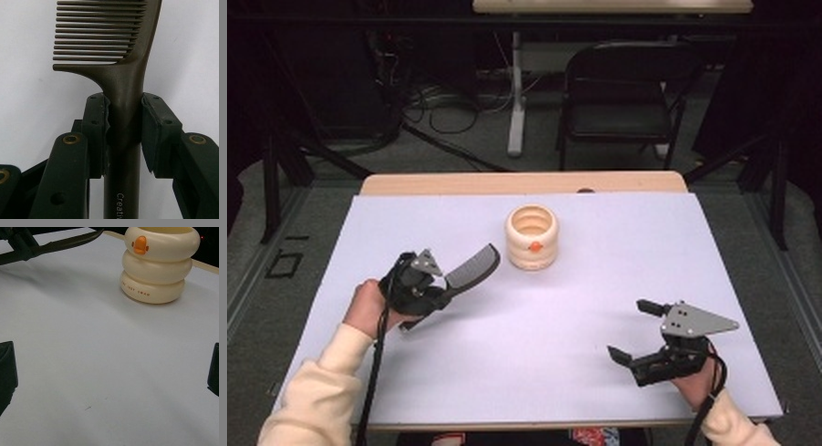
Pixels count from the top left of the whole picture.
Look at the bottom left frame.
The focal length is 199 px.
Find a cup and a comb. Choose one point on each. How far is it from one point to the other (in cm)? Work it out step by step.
Cup: pixel (158, 265), depth: about 26.4 cm
Comb: pixel (53, 247), depth: about 30.6 cm
Gap across the image: about 15.5 cm
Depth gap = 30.6 - 26.4 = 4.2 cm
Distance = sqrt(gap across the image^2 + depth gap^2) = sqrt(15.5^2 + 4.2^2) = 16.1 cm
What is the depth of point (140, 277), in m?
0.280
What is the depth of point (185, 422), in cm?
16.5
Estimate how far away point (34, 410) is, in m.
0.171
